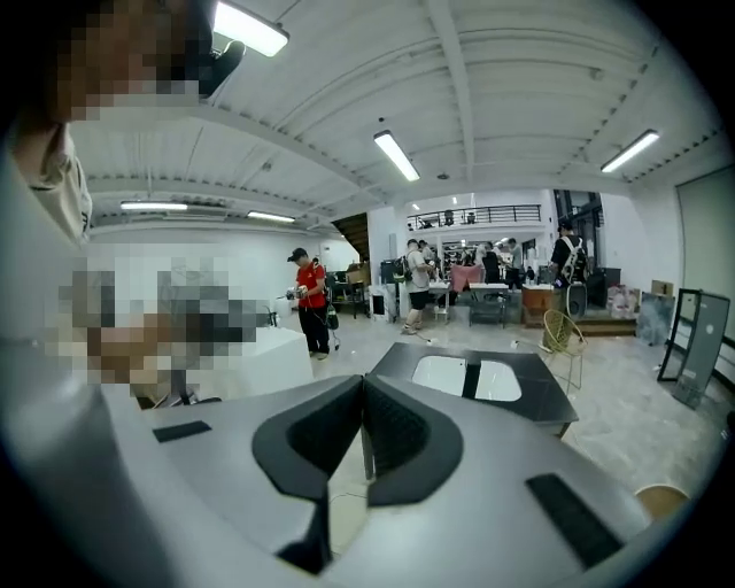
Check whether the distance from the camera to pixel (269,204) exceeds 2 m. yes
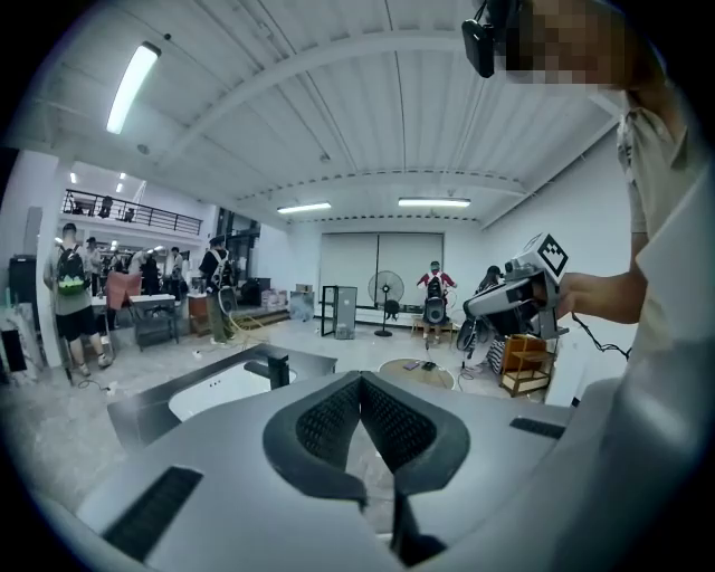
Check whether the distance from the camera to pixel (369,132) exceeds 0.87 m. yes
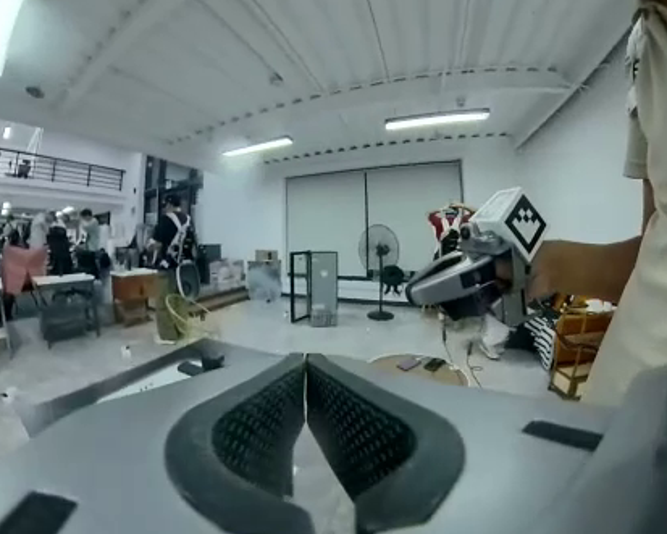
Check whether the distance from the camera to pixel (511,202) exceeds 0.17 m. yes
